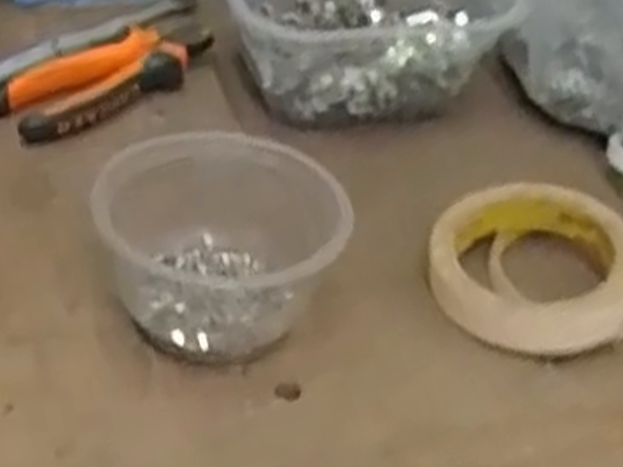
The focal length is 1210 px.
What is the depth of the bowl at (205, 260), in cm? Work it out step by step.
Opposite edges: (93, 226), (354, 226)
Actual size ≈ 12.2 cm
Size in the image = 354 - 93 = 261 px
Depth = focal length × actual size / size in the image = 1210 × 12.2 / 261 = 56.6 cm
